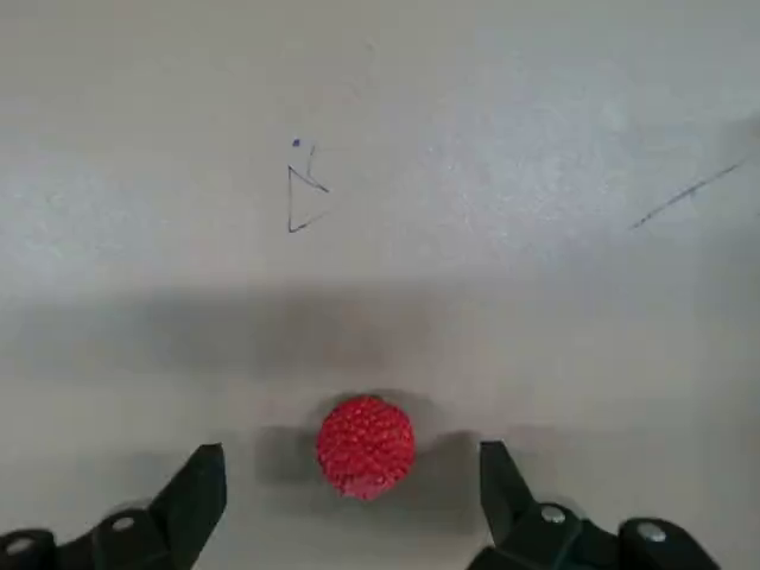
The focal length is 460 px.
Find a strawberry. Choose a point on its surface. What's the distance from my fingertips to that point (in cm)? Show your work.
Where the fingertips would meet: pixel (356, 448), depth: about 15.6 cm
Strawberry: pixel (366, 445), depth: about 14.2 cm
Forward = object depth - fingertip depth = 14.2 - 15.6 = -1.4 cm
Right of the fingertips: about 0.4 cm
Down from the fingertips: about -0.6 cm
Distance = sqrt(forward^2 + right^2 + down^2) = sqrt((-1.4)^2 + 0.4^2 + (-0.6)^2) = 1.6 cm
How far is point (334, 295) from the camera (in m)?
0.158
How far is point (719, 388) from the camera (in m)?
0.156
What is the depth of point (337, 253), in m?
0.157
